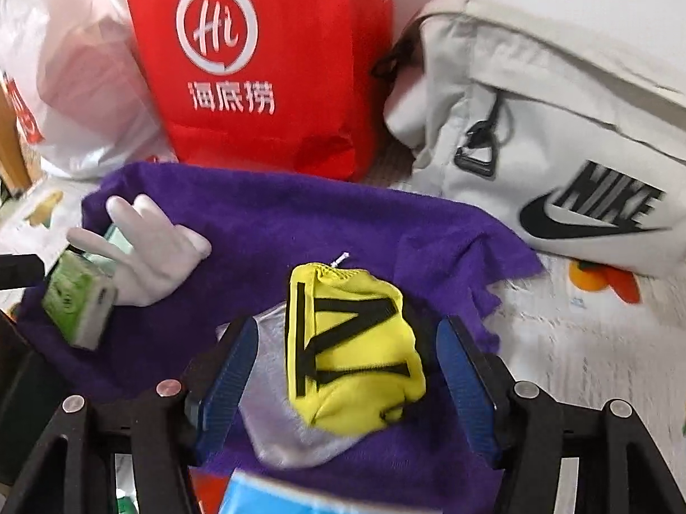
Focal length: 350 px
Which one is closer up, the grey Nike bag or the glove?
The grey Nike bag.

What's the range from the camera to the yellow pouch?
About 17.9 cm.

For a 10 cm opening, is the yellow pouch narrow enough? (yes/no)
Yes.

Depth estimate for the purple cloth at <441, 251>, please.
About 23.4 cm.

